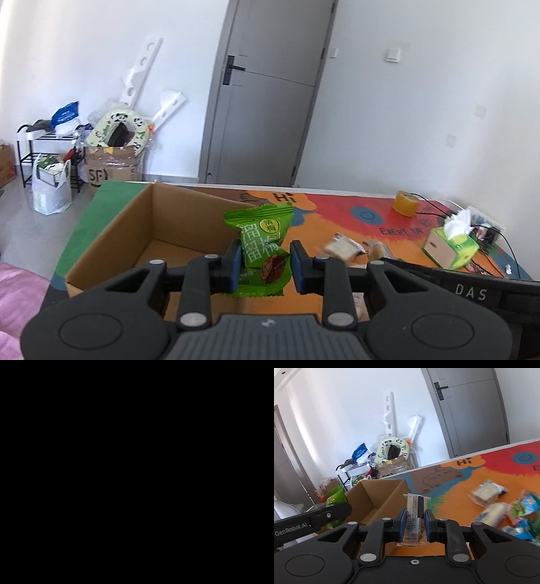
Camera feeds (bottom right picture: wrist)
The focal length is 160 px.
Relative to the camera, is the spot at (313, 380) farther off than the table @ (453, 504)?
yes
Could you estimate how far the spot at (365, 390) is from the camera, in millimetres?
1789 mm
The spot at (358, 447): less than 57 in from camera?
no
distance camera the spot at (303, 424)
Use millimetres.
2164 mm
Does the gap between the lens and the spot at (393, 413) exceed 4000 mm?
no
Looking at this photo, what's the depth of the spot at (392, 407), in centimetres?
183 cm
